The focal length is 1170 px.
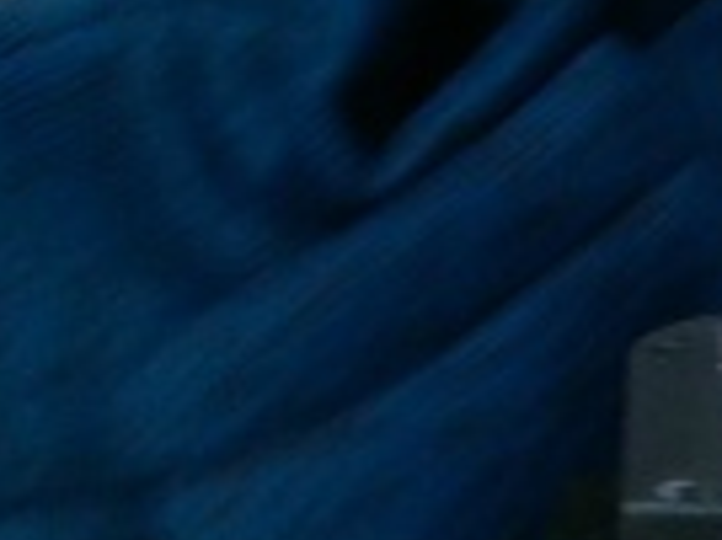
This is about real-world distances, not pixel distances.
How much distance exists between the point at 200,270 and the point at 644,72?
0.074 metres

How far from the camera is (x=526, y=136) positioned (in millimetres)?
173

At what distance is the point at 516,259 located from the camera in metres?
0.165

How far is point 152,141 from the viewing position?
197mm

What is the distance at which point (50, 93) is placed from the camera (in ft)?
0.675

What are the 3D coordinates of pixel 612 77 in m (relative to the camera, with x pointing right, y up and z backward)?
(0.039, 0.030, -0.176)

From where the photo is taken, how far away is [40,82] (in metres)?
0.207

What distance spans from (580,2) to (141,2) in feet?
0.251

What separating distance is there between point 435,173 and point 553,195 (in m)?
0.019

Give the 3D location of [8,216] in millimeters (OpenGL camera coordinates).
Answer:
(-52, 8, -197)

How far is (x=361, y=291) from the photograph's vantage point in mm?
167

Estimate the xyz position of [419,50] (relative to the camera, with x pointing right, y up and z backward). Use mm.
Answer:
(10, 35, -191)

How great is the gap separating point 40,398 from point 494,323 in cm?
6.6

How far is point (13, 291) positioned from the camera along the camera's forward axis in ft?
0.625

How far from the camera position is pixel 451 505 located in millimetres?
139

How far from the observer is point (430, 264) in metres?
0.166

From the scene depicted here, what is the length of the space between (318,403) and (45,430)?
40 millimetres

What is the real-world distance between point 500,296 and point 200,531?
5.0 centimetres
